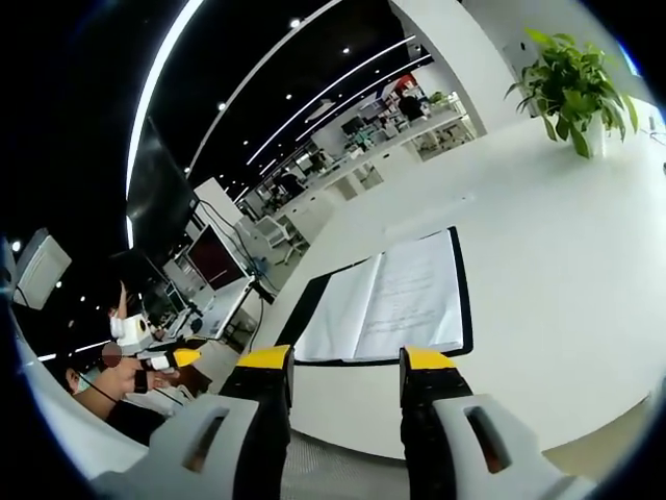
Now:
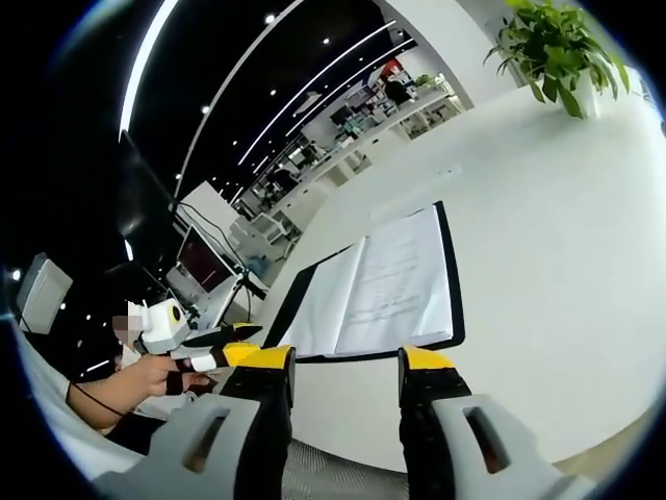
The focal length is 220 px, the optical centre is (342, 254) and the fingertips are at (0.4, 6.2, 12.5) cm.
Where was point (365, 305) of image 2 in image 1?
[383, 316]
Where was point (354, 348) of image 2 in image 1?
[372, 354]
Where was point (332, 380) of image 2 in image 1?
[341, 382]
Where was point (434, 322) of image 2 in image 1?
[447, 334]
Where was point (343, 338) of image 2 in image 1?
[362, 344]
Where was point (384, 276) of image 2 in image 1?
[402, 291]
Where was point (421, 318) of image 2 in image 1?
[437, 330]
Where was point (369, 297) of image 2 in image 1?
[388, 309]
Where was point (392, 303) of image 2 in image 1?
[409, 316]
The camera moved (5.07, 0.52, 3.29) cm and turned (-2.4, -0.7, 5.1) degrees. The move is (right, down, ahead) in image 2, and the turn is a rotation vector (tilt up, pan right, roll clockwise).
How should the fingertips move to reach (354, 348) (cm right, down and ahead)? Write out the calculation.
Match in image 1: (372, 354)
Lens distortion: too large to triangulate
Depth ~ 30.0 cm
Right of the camera ~ 1.8 cm
Down from the camera ~ 13.7 cm
Offset = (right, down, depth) - fingertips = (1.8, 13.7, 30.0) - (0.4, 6.2, 12.5) = (1.4, 7.5, 17.5) cm
Is that point where the fingertips would close? no
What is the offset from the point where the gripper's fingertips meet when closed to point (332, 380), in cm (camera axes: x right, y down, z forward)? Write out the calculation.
Match in image 1: (341, 382)
Lens distortion: too large to triangulate
Depth ~ 29.1 cm
Right of the camera ~ -1.5 cm
Down from the camera ~ 18.9 cm
Offset = (right, down, depth) - fingertips = (-1.5, 18.9, 29.1) - (0.4, 6.2, 12.5) = (-1.9, 12.7, 16.6) cm
Is that point where the fingertips would close? no
